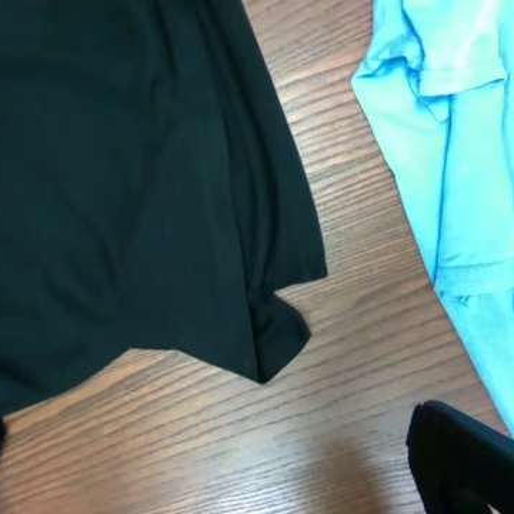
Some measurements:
If you want to line up with the light blue fabric garment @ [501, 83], is it a left or a right move? Use a full sentence.
Relative to my fingers, the light blue fabric garment is on my right.
How far must the end effector move forward until its tips are level with the light blue fabric garment, in cm? Use a full sentence.
The gripper's remaining advance to be level with the light blue fabric garment is 23.5 cm.
How far must the arm move sideways so the gripper is aligned with the black cloth @ [26, 200], in cm? Use a full sentence.
Laterally, the black cloth @ [26, 200] lies away from the gripper tips by 13.9 cm left.
What is the projected distance from the fingertips to the black cloth @ [26, 200] along the approach direction, in cm? Use a full sentence.
Depth-wise, along the approach, the black cloth @ [26, 200] lies in front of the fingers by 29.5 cm.
